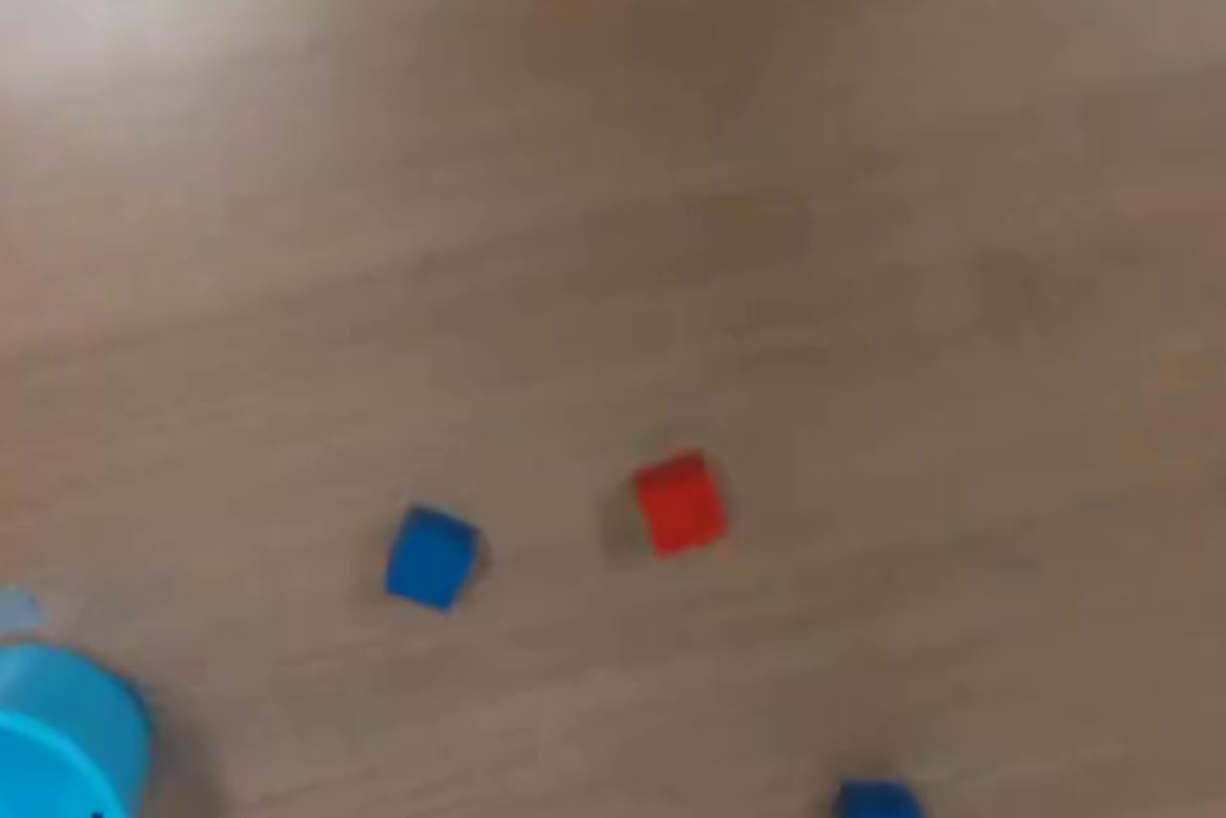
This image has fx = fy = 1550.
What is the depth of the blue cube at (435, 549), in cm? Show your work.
Real size: about 3.1 cm
Edges: (417, 599), (448, 516)
Size in the image = sqrt((448 - 417)^2 + (599 - 516)^2) = 89 px
Distance = focal length * real size / size in the image = 1550 * 3.1 / 89 = 54.0 cm
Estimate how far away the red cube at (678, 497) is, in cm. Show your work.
Real size: about 3.1 cm
Edges: (667, 462), (695, 546)
Size in the image = sqrt((695 - 667)^2 + (546 - 462)^2) = 89 px
Distance = focal length * real size / size in the image = 1550 * 3.1 / 89 = 54.0 cm
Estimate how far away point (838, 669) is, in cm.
57.8
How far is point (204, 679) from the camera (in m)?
0.564
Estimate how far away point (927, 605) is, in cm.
57.3
